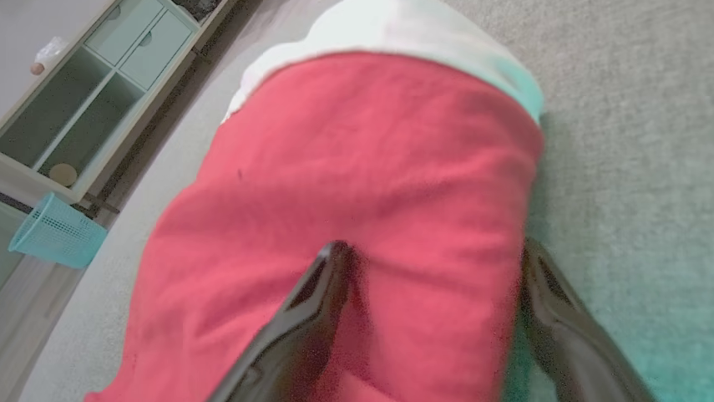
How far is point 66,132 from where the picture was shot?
188.6cm

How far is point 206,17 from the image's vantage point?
230.6 centimetres

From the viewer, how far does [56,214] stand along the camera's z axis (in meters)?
1.65

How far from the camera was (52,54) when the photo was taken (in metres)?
2.01

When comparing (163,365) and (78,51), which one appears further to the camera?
(78,51)

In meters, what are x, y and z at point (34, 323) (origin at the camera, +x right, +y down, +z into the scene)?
(-1.307, 0.501, 1.845)

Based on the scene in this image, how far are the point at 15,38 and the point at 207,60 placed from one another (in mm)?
823

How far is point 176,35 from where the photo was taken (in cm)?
217.0

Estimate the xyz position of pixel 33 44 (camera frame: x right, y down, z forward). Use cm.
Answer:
(-145.3, -70.7, 208.5)

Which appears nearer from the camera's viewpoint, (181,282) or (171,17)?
(181,282)

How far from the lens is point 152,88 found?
207.3cm

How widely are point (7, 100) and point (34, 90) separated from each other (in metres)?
0.35

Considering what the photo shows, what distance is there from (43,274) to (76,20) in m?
1.23

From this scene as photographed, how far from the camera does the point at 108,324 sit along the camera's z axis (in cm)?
27.5

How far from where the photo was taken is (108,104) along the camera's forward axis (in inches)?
79.06

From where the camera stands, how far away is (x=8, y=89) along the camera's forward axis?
202.0cm

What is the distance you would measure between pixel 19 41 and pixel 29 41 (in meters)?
0.04

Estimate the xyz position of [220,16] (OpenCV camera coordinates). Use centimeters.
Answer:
(-71.6, -98.7, 237.0)

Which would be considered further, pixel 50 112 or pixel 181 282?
pixel 50 112

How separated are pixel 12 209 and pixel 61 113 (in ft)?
1.74

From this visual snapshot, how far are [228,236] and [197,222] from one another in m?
0.01
